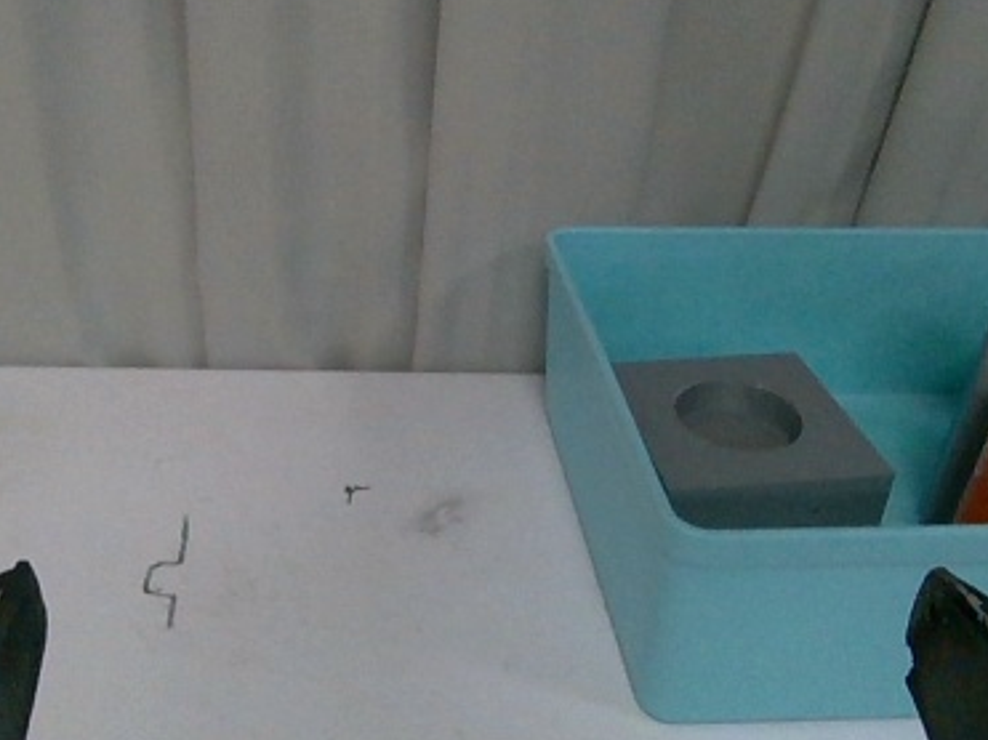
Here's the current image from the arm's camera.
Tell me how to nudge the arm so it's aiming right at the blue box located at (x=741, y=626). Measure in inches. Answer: Right by 4.9 inches, down by 7.6 inches
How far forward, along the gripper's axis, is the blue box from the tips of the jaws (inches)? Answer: About 7.6 inches
